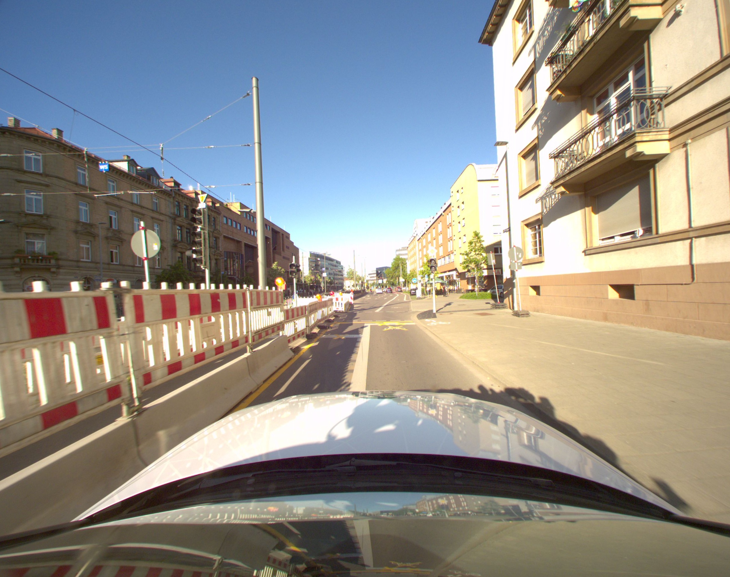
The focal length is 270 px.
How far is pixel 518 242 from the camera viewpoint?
1328cm

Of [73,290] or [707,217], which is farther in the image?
[73,290]

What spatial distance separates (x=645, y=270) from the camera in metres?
7.10

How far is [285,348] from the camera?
238 inches

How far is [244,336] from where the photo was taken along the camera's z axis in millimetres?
4331

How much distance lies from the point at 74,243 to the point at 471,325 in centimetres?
3648

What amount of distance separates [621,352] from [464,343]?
291 centimetres

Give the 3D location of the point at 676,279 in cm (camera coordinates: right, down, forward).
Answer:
(714, -18, 637)

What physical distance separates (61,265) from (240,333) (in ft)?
111

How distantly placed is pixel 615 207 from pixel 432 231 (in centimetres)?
6604

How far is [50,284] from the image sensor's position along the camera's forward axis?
969 inches

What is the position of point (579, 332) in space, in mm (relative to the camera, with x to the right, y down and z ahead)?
(5468, 1176, 7132)

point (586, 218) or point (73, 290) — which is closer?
point (586, 218)

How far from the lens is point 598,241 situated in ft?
28.8

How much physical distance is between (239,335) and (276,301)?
79.2 inches

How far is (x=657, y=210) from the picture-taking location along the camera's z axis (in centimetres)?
675

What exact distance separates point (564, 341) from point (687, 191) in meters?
4.25

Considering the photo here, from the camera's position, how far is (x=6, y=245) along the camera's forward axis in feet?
75.4

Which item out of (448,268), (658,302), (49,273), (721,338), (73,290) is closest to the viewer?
(721,338)

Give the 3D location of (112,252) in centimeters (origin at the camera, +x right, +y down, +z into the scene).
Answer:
(-3233, -424, 3424)

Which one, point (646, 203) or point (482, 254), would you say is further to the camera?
point (482, 254)

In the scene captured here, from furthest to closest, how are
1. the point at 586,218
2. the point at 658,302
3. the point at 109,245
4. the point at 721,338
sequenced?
1. the point at 109,245
2. the point at 586,218
3. the point at 658,302
4. the point at 721,338

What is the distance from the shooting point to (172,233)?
128 ft
